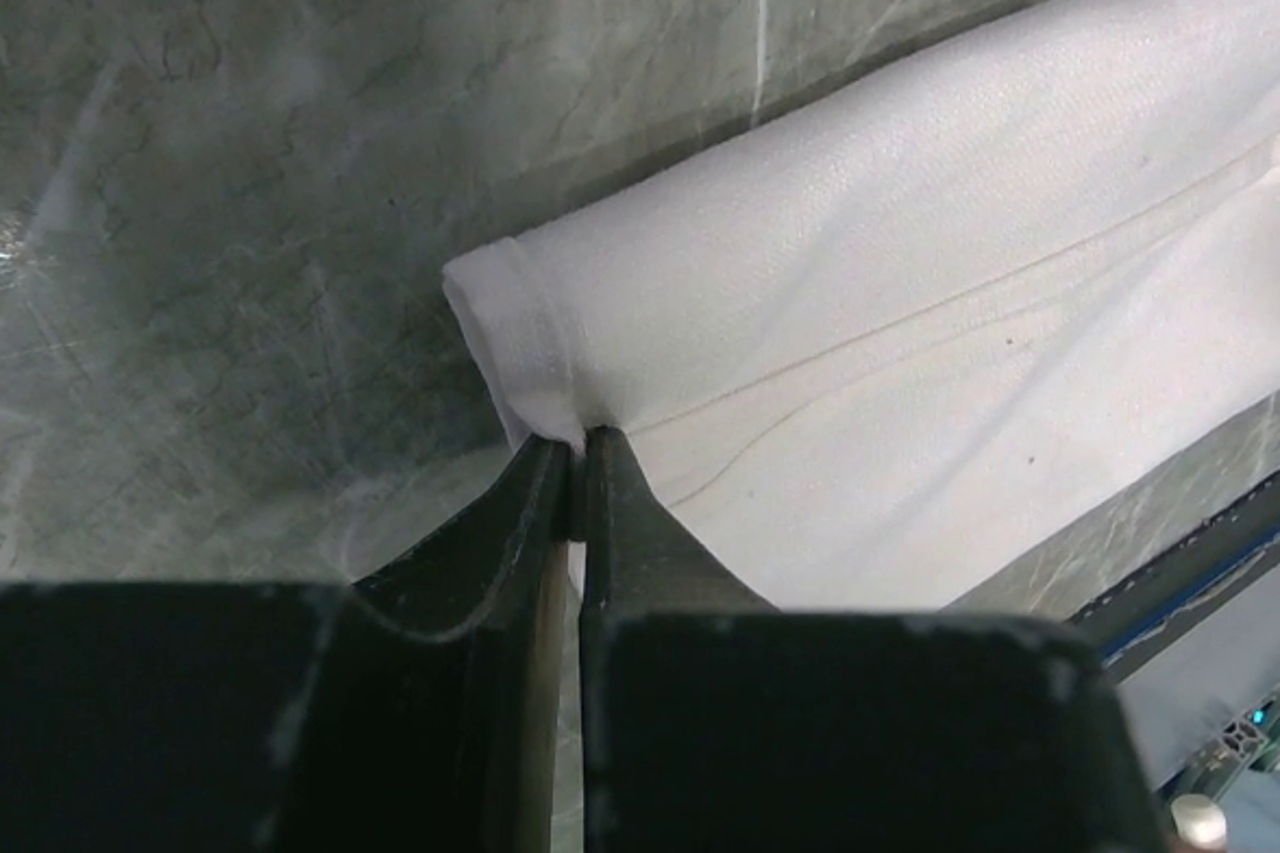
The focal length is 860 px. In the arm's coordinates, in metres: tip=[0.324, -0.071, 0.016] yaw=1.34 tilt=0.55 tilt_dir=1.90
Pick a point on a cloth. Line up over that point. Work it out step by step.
Cloth: pixel (889, 334)
Where the gripper would land: (569, 421)
Error right in the picture ≈ 0.073 m
Error up in the picture ≈ -0.001 m
Picture right, in the arm's axes = (cos(yaw), sin(yaw)) = (cos(1.34), sin(1.34)) = (0.229, 0.973)
Picture up, in the arm's axes = (-sin(yaw), cos(yaw)) = (-0.973, 0.229)
Move = error right × picture right + error up × picture up = 0.073 × (0.229, 0.973) + (-0.001) × (-0.973, 0.229) = (0.018, 0.071) m
Goal = tip + move = (0.324, -0.071) + (0.018, 0.071) = (0.342, 0.000) m
Distance to move = √(0.018² + 0.071²) = 0.073 m
Lined up before the move (within 0.02 m)? 0.073 ≥ 0.02, so no
